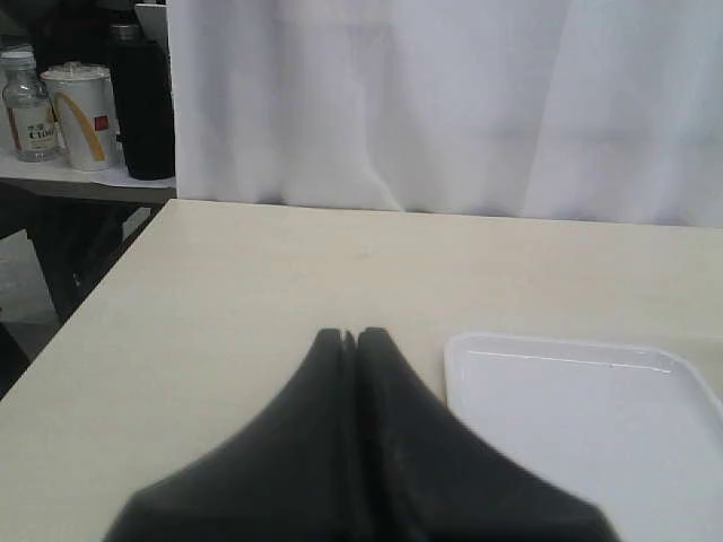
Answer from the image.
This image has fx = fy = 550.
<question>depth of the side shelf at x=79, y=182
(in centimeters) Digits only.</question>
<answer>77.8</answer>
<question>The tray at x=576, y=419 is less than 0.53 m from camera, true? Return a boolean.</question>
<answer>true</answer>
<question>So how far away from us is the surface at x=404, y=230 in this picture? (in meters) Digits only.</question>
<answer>0.654</answer>
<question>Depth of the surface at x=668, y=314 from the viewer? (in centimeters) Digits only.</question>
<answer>51.6</answer>
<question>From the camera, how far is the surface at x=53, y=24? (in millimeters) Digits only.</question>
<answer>912</answer>
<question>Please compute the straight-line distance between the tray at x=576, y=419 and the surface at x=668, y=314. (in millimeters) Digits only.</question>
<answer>190</answer>
